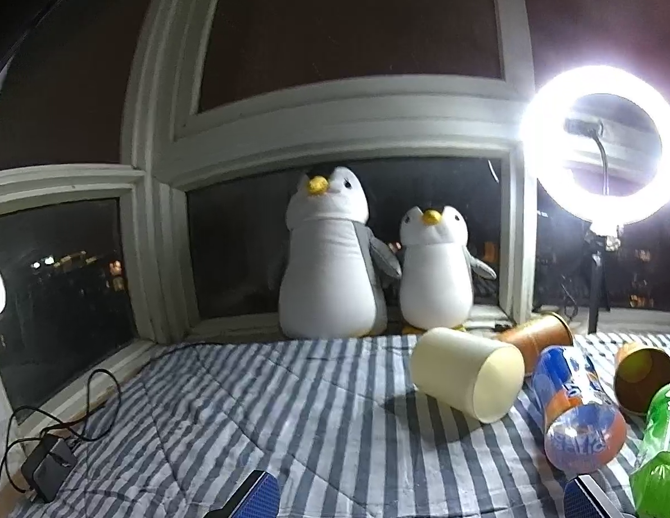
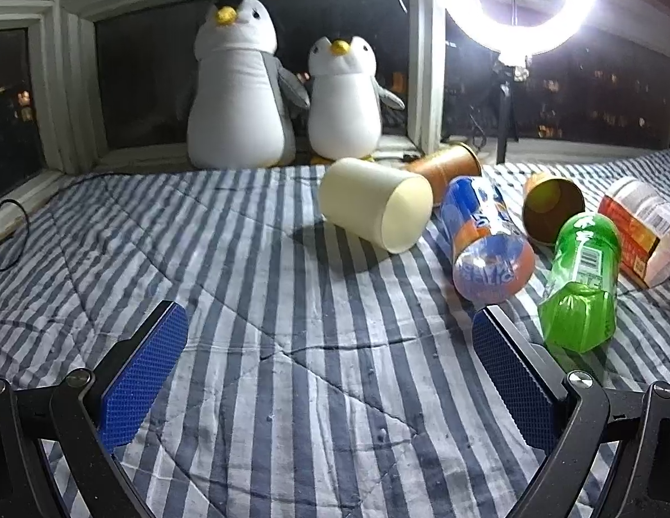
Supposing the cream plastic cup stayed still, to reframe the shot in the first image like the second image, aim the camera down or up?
down
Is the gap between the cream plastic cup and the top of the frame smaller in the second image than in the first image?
yes
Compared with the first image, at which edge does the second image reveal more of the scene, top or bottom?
bottom
